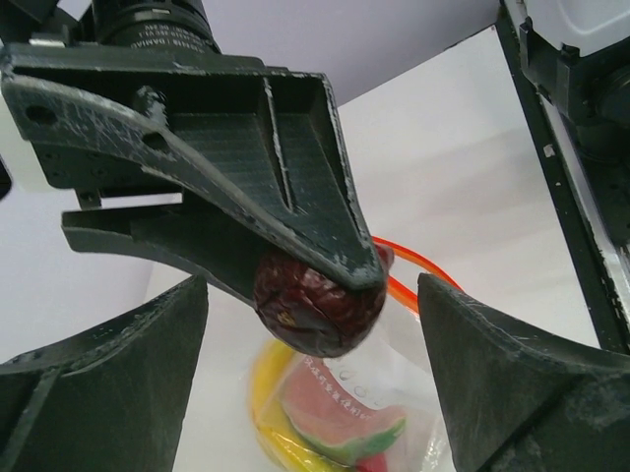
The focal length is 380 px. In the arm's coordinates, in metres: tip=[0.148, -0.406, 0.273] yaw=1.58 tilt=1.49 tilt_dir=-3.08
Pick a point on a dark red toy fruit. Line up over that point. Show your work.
Dark red toy fruit: pixel (315, 317)
Going straight down, the gripper lands at: (312, 284)
Error right in the image ≈ 0.010 m
Error up in the image ≈ -0.020 m
Image right, in the arm's axes = (cos(yaw), sin(yaw)) = (cos(1.58), sin(1.58)) = (-0.009, 1.000)
Image up, in the arm's axes = (-sin(yaw), cos(yaw)) = (-1.000, -0.009)
Move = error right × image right + error up × image up = 0.010 × (-0.009, 1.000) + (-0.020) × (-1.000, -0.009) = (0.020, 0.010) m
Goal = tip + move = (0.148, -0.406) + (0.020, 0.010) = (0.168, -0.396) m
Length of the move = √(0.020² + 0.010²) = 0.022 m
Lined up before moving (within 0.02 m)? 0.022 ≥ 0.02, so no
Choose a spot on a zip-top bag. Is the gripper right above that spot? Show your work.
Zip-top bag: pixel (389, 379)
Going straight down, the gripper lands at: (312, 284)
Error right in the image ≈ -0.038 m, after correcting for the viewing angle (in raw pixels, the point is right of the landing spot)
Error up in the image ≈ -0.004 m
Image right, in the arm's axes = (cos(yaw), sin(yaw)) = (cos(1.58), sin(1.58)) = (-0.009, 1.000)
Image up, in the arm's axes = (-sin(yaw), cos(yaw)) = (-1.000, -0.009)
Move = error right × image right + error up × image up = -0.038 × (-0.009, 1.000) + (-0.004) × (-1.000, -0.009) = (0.004, -0.038) m
Goal = tip + move = (0.148, -0.406) + (0.004, -0.038) = (0.152, -0.444) m
Length of the move = √(0.004² + (-0.038)²) = 0.038 m
Lined up (within 0.02 m)? 0.038 ≥ 0.02, so no
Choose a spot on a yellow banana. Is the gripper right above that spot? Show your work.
Yellow banana: pixel (264, 384)
Going straight down, the gripper lands at: (312, 284)
Error right in the image ≈ -0.201 m
Error up in the image ≈ 0.026 m, after correcting for the viewing angle (in raw pixels, the point is below the landing spot)
Image right, in the arm's axes = (cos(yaw), sin(yaw)) = (cos(1.58), sin(1.58)) = (-0.009, 1.000)
Image up, in the arm's axes = (-sin(yaw), cos(yaw)) = (-1.000, -0.009)
Move = error right × image right + error up × image up = -0.201 × (-0.009, 1.000) + 0.026 × (-1.000, -0.009) = (-0.024, -0.201) m
Goal = tip + move = (0.148, -0.406) + (-0.024, -0.201) = (0.124, -0.607) m
Length of the move = √((-0.024)² + (-0.201)²) = 0.202 m
Lined up (within 0.02 m)? 0.202 ≥ 0.02, so no
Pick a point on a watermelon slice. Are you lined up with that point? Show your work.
Watermelon slice: pixel (346, 425)
Going straight down, the gripper lands at: (312, 284)
Error right in the image ≈ -0.114 m, after correcting for the viewing angle (in raw pixels, the point is right of the landing spot)
Error up in the image ≈ -0.018 m
Image right, in the arm's axes = (cos(yaw), sin(yaw)) = (cos(1.58), sin(1.58)) = (-0.009, 1.000)
Image up, in the arm's axes = (-sin(yaw), cos(yaw)) = (-1.000, -0.009)
Move = error right × image right + error up × image up = -0.114 × (-0.009, 1.000) + (-0.018) × (-1.000, -0.009) = (0.019, -0.114) m
Goal = tip + move = (0.148, -0.406) + (0.019, -0.114) = (0.167, -0.520) m
Length of the move = √(0.019² + (-0.114)²) = 0.116 m
Lined up (within 0.02 m)? 0.116 ≥ 0.02, so no
